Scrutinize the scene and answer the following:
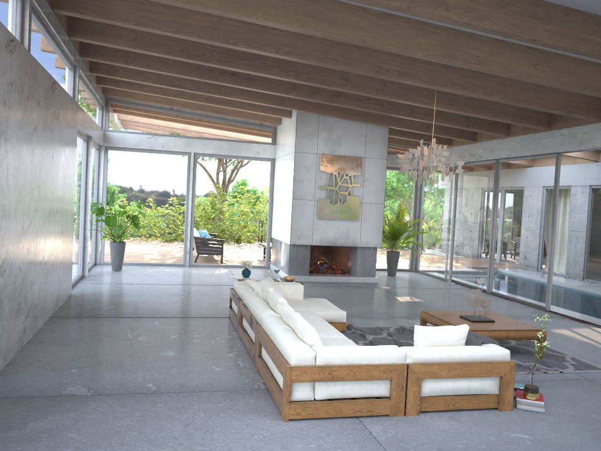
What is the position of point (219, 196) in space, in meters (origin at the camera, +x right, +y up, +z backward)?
(-1.94, 0.69, -13.37)

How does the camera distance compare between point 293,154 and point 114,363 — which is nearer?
point 114,363

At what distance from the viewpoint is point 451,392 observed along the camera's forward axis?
456 cm

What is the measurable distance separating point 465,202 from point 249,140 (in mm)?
5241

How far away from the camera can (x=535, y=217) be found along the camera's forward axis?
10.1 meters

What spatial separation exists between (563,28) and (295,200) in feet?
22.4

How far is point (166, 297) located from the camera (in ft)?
29.9

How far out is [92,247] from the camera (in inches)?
489

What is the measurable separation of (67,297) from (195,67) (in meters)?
4.18

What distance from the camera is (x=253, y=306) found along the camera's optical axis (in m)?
6.10

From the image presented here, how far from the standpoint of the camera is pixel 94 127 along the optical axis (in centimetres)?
1094

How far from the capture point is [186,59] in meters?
8.09

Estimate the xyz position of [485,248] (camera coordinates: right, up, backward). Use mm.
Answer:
(3872, -487, -11629)

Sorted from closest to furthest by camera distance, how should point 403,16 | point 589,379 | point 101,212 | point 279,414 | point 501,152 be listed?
1. point 279,414
2. point 589,379
3. point 403,16
4. point 501,152
5. point 101,212

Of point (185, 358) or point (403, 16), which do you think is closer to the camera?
point (185, 358)

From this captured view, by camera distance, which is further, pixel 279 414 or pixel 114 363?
pixel 114 363

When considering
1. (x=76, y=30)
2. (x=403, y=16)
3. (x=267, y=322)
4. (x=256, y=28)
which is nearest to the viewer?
(x=267, y=322)

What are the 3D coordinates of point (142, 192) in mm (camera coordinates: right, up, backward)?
(-3635, 756, -12947)

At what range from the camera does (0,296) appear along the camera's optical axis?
16.3 ft

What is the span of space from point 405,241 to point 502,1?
8619mm

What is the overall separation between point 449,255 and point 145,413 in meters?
9.83

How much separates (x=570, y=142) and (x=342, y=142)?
4456 mm

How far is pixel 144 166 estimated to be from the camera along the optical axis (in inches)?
509
